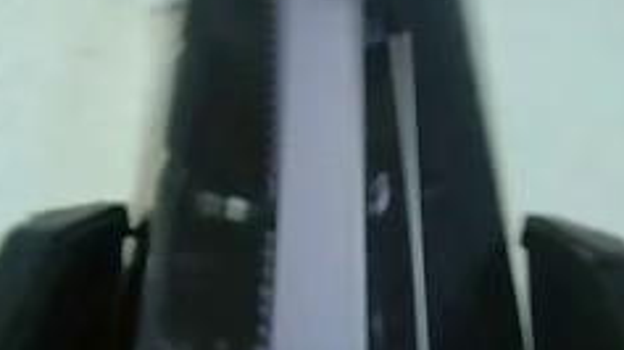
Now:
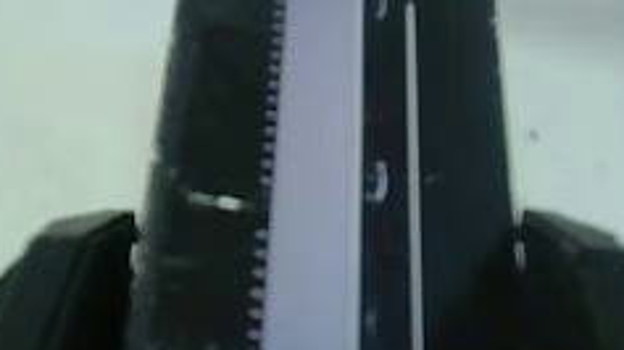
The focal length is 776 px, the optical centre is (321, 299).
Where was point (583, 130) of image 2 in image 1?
out of view
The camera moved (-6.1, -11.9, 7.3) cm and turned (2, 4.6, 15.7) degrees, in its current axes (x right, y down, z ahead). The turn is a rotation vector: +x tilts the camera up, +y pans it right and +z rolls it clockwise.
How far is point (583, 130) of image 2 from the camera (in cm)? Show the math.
Match in image 1: out of view, so can't triangulate
Depth by eye ≈ 19.2 cm
